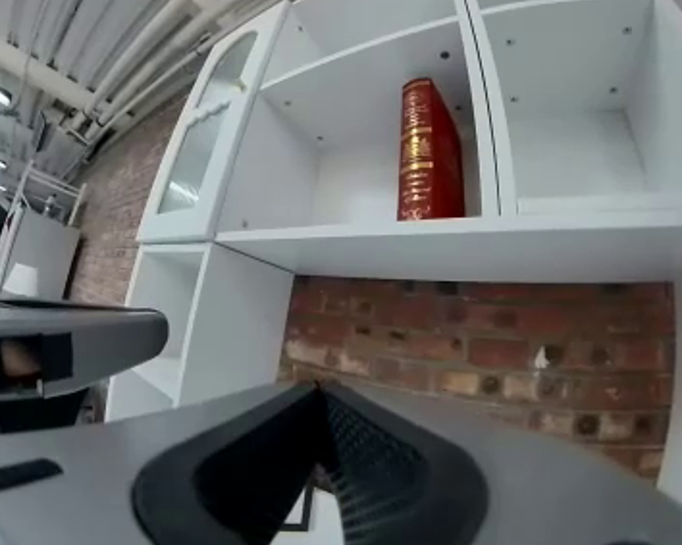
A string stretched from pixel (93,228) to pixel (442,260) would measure 258.2 cm.
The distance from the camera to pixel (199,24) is 109.1 cm.
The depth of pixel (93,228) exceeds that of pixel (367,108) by 132.1 cm.
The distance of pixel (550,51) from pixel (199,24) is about 162.9 cm.
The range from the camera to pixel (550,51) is 31.3 cm.
